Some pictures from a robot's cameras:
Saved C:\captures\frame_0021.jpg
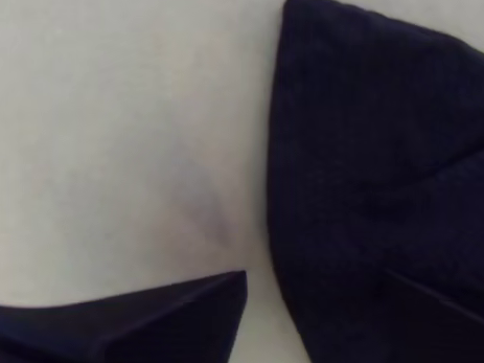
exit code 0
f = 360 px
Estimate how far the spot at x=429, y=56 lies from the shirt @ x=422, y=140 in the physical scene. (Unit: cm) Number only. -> 3.3
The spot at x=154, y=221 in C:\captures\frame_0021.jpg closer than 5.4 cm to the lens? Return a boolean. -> False
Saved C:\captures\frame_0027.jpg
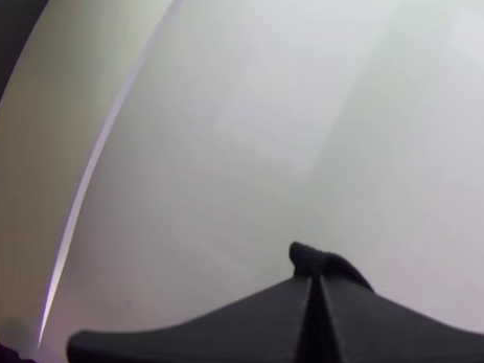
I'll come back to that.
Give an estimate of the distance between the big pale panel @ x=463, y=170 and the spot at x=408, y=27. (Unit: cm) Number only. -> 31.2
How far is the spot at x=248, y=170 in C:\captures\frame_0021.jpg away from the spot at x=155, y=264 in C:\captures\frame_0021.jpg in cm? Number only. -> 4.9
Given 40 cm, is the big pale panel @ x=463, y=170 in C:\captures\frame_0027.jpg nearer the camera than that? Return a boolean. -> False
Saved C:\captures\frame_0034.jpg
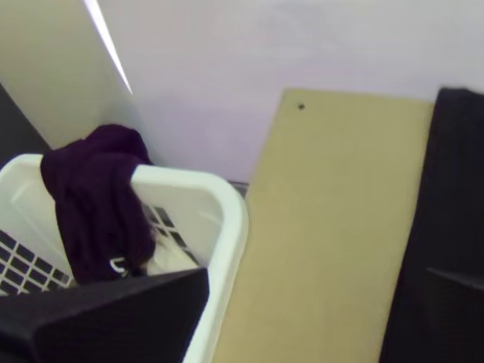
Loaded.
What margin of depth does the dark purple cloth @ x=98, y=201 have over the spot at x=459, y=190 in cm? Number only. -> 10.2
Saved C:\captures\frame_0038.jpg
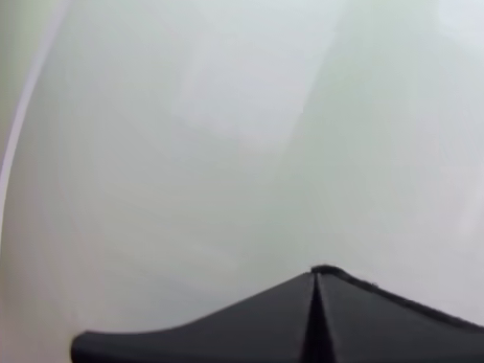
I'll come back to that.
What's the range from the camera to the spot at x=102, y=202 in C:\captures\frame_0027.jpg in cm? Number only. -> 82.1
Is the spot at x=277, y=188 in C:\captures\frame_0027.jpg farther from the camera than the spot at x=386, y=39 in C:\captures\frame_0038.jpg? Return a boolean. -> True
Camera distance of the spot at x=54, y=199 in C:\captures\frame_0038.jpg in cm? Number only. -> 54.4
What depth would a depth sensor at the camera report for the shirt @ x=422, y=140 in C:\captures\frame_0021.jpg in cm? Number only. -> 12.1
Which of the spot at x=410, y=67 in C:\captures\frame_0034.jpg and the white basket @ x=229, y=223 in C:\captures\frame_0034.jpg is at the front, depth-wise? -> white basket @ x=229, y=223 in C:\captures\frame_0034.jpg
